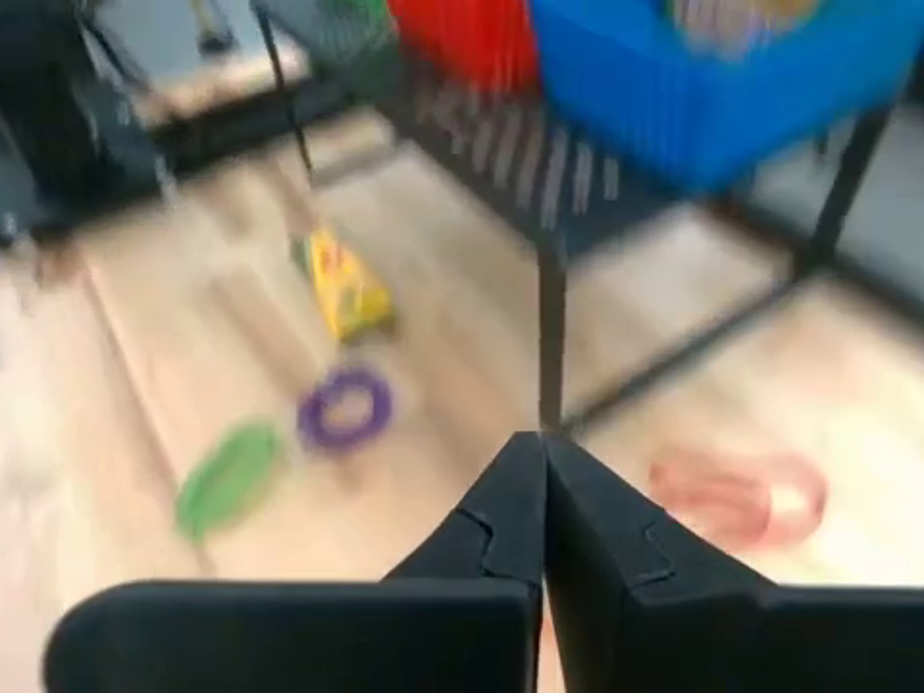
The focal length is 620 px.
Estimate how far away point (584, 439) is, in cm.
32.9
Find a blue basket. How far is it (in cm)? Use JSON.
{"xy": [697, 114], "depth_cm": 20.9}
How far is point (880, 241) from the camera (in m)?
1.675
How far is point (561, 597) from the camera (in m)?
0.084
